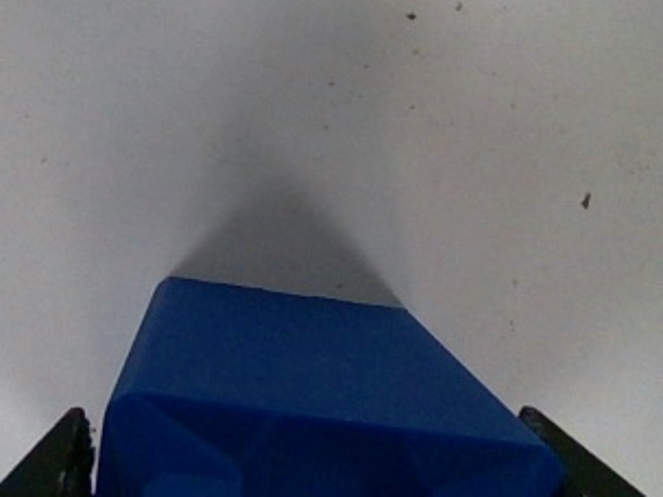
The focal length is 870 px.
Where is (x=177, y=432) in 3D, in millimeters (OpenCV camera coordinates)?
(-14, 17, 80)

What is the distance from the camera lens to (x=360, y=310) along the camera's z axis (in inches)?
5.85

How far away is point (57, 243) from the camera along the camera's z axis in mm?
149

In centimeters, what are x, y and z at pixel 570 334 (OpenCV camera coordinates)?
(4.2, 1.5, 16.3)

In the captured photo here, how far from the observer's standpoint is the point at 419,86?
0.154 m

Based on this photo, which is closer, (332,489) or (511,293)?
(332,489)

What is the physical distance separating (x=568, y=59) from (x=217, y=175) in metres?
0.064

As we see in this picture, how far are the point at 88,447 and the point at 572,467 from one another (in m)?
0.049

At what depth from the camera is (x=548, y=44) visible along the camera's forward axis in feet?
0.513

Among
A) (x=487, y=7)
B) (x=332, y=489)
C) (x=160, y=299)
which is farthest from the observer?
(x=487, y=7)

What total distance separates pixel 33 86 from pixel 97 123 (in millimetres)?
13

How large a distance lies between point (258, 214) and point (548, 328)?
5.6cm

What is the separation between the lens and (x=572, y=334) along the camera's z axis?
16.3 cm

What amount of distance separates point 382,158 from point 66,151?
0.055 meters

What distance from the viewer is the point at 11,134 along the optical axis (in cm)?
14.5

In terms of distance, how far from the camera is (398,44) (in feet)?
0.500

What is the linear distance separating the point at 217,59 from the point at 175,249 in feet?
0.111

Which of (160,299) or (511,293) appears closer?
(160,299)

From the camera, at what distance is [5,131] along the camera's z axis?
0.477ft

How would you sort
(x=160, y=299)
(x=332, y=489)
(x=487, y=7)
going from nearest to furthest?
(x=332, y=489) → (x=160, y=299) → (x=487, y=7)

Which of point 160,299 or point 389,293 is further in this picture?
point 389,293

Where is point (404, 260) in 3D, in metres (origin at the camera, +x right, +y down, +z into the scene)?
(0.012, 0.002, 0.157)

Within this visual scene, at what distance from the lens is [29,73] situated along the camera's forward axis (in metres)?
0.145
